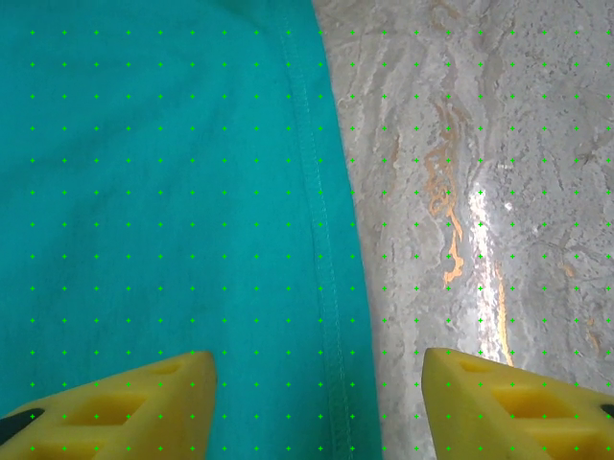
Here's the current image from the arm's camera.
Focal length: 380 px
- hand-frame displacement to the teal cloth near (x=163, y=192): 2 inches to the left, then 1 inch up, then 3 inches forward
